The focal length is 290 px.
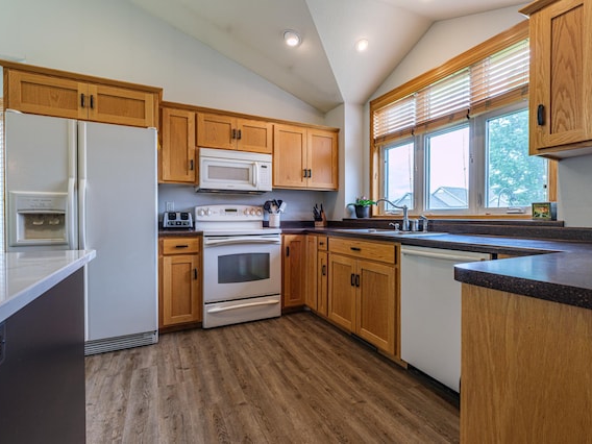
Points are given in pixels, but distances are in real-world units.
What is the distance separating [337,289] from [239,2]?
8.77 ft

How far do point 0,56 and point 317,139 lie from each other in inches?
119

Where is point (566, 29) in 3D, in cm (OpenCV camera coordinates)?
(123, -87, 131)

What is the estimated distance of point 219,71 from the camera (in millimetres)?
3331

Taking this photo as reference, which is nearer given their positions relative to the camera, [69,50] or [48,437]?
[48,437]

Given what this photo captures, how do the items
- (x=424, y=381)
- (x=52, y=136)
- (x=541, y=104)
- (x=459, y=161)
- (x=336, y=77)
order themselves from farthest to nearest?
(x=336, y=77) → (x=459, y=161) → (x=52, y=136) → (x=424, y=381) → (x=541, y=104)

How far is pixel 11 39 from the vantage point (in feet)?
8.74

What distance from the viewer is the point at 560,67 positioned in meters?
1.34

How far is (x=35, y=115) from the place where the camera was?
2162mm

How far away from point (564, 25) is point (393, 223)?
181 cm

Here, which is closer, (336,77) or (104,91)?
(104,91)

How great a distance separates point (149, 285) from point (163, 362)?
0.60 meters

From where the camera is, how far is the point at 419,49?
276cm

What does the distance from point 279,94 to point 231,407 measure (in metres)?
3.26

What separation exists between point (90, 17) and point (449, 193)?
12.4 feet

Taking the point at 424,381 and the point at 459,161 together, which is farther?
the point at 459,161

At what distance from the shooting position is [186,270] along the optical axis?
264 centimetres

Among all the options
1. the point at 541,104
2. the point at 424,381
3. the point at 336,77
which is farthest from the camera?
the point at 336,77

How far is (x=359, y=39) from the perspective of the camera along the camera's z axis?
2720mm

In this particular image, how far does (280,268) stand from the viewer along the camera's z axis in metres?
3.01

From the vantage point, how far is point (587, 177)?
1.55 m

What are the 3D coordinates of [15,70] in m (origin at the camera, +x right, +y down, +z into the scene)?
(-2.05, -1.11, 2.19)

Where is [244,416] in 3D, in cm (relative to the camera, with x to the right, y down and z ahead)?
(-26, 99, 150)
